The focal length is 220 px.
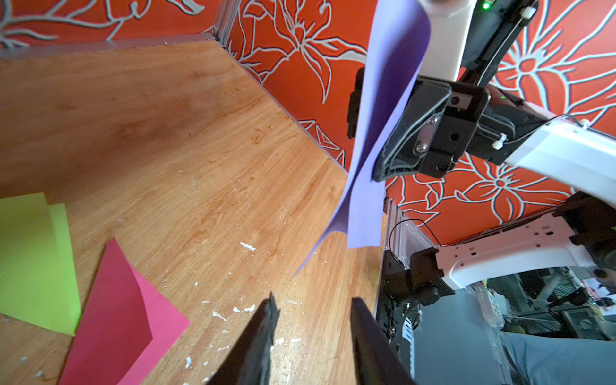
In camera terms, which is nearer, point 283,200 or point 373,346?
point 373,346

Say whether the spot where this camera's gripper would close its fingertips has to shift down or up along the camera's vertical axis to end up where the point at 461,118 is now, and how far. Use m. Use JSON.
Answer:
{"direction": "up", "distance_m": 0.102}

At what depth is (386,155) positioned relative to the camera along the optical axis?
0.131m

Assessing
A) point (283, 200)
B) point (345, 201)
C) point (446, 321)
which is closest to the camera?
point (345, 201)

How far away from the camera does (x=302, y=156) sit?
1.923 feet

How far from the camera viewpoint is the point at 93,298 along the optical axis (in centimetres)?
23.1

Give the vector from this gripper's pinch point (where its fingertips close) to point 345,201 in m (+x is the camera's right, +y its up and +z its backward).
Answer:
(0.020, 0.043, -0.029)

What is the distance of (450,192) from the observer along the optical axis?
685mm

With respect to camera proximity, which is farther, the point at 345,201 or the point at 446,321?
the point at 446,321

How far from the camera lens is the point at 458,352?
0.568 m

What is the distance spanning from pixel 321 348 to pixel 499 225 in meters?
0.675

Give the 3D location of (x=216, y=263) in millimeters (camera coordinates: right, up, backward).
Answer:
(-142, -107, -326)

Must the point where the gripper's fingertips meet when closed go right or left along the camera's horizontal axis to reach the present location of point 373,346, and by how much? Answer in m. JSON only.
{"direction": "right", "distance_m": 0.020}

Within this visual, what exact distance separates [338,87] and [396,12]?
1.935ft

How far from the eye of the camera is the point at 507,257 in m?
0.359

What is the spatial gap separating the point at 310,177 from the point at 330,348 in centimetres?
34.6

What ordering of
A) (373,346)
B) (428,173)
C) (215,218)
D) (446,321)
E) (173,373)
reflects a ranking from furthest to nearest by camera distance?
1. (446,321)
2. (215,218)
3. (173,373)
4. (428,173)
5. (373,346)

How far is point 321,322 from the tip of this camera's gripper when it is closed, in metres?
0.332

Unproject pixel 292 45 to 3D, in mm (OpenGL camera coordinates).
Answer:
(-51, 392, -633)

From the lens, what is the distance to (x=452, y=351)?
0.553 meters

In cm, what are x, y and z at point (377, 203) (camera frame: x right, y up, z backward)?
(4.8, -1.1, -15.4)

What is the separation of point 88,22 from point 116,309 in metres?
0.458

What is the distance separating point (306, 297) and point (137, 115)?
1.373 feet

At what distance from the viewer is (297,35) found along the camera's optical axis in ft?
2.024

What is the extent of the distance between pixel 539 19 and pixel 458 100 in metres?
0.529

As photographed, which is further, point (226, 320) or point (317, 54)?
point (317, 54)

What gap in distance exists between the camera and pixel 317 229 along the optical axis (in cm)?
48.4
